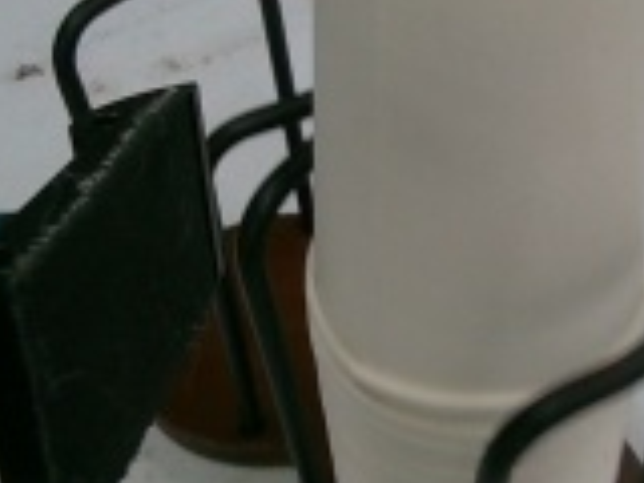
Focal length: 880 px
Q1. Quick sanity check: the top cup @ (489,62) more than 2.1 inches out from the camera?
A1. yep

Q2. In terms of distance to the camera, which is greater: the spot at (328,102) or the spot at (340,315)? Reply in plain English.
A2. The more distant is the spot at (340,315).

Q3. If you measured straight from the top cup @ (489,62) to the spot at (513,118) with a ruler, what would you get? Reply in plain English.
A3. Looks like 0.4 inches.

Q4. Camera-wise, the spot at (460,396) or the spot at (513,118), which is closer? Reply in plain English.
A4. It looks like the spot at (513,118) is nearer.

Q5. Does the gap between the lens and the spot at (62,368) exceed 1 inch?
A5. yep

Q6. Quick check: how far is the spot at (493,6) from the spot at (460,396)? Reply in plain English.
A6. Looks like 3.0 inches.

